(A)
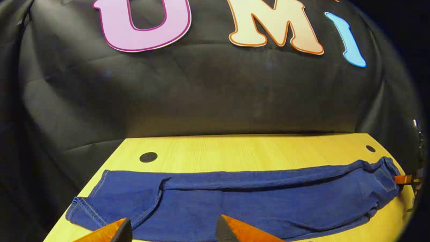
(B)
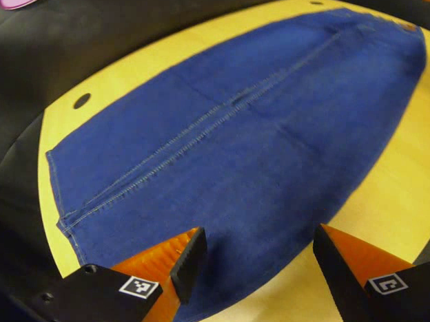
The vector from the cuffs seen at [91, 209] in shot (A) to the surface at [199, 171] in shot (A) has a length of 27.0 cm.
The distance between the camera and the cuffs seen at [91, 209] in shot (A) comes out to 22.5 cm.
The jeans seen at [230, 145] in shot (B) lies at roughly 23.4 cm from the camera.
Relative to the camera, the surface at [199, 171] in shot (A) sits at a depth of 40.2 cm.
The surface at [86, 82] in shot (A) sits 45.1 cm from the camera.
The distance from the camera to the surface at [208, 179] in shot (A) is 35.6 cm.
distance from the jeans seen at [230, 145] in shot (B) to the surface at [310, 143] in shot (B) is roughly 8.5 cm
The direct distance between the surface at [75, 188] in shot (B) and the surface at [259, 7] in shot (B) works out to 70.0 cm.
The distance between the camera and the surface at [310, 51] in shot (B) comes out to 30.6 cm.
